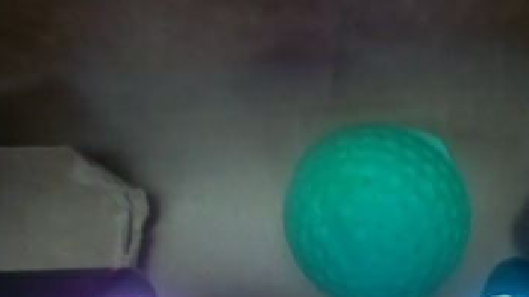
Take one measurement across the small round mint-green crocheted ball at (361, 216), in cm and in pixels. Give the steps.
Actual span ~ 3.7 cm
Endpoints: (284, 216), (469, 216)
Span in the image = 469 - 284 = 185 px
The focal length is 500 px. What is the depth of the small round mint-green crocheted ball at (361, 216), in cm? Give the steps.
Distance from the camera = focal length * actual span / span in the image = 500 * 3.7 / 185 = 10.0 cm
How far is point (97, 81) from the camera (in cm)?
13.3
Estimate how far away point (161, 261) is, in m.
0.128
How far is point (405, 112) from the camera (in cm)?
13.2
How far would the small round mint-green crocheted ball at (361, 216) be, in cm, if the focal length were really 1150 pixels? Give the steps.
Distance from the camera = focal length * actual span / span in the image = 1150 * 3.7 / 185 = 23.0 cm
